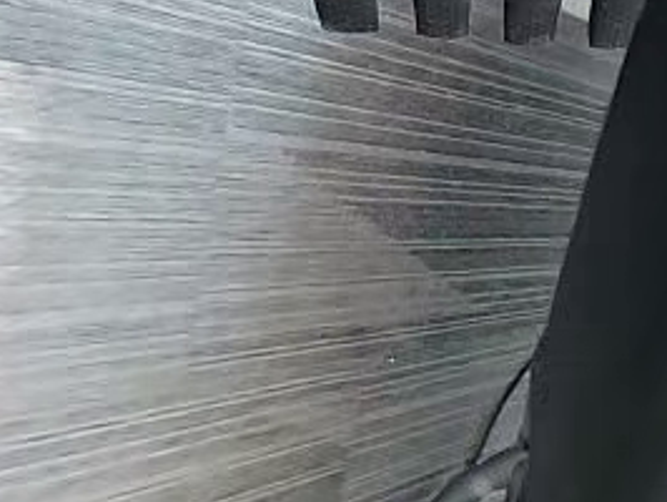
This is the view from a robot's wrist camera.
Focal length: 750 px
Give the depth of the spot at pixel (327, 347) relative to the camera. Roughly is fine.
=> I'd say 91 cm.
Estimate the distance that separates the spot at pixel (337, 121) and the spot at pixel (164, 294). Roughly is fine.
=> Best guess: 25 cm.
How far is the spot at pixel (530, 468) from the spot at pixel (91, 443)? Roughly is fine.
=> About 73 cm apart.
